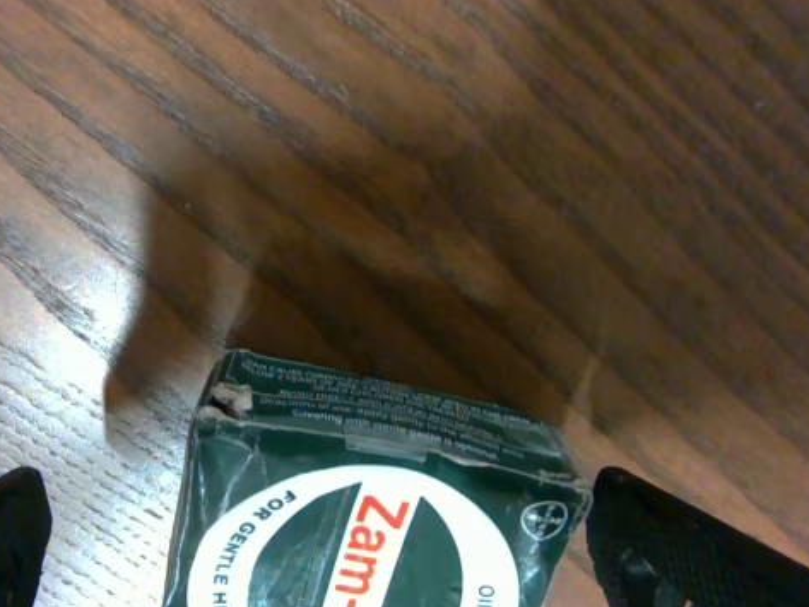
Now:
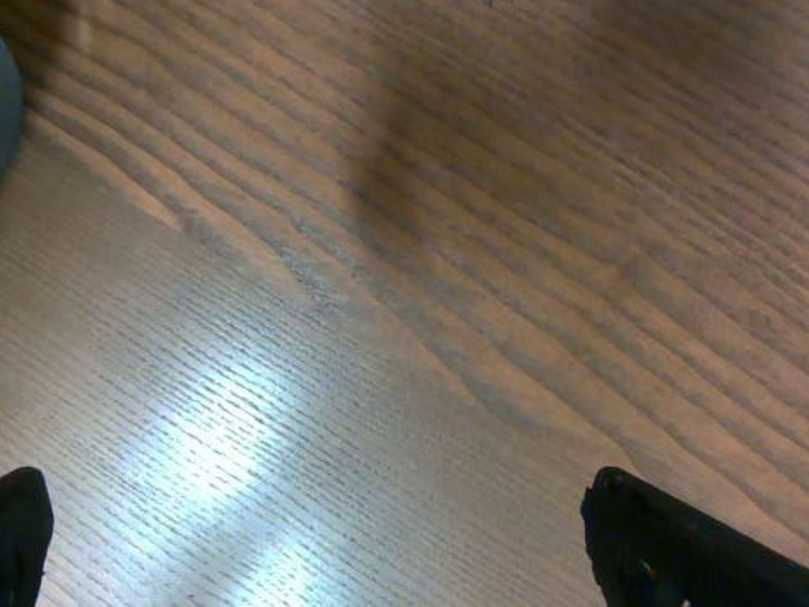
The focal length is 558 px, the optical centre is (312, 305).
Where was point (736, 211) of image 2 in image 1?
[682, 64]
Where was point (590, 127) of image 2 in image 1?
out of view
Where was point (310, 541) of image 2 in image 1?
out of view
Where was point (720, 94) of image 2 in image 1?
out of view
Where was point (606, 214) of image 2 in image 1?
[415, 45]
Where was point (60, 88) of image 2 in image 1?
out of view
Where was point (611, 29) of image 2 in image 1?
out of view
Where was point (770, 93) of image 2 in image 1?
out of view
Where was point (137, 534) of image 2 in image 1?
out of view
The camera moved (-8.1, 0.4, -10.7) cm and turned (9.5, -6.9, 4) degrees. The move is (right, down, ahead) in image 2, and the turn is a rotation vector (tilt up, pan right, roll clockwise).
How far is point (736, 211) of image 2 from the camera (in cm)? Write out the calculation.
In image 1: (682, 64)
Lens distortion: small
Corrected for the turn = (682, 64) rotated by (-9.5, 6.9, -4) degrees = (744, 124)
Disparity in y = 124 - 211 = -87 px
Pixels from centre = 124 - 305 = -181 px
Depth = (focal length * move down - pixels from centre * move ahead) / disparity = (558 * 0.4 - (-181) * (-10.7)) / (-87) = (223.2 - 1936.7) / (-87) = -1713.5 / (-87) = 19.7 cm
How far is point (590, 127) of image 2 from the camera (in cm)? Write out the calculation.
In image 1: out of view, so can't triangulate
Estimated depth: about 19.8 cm
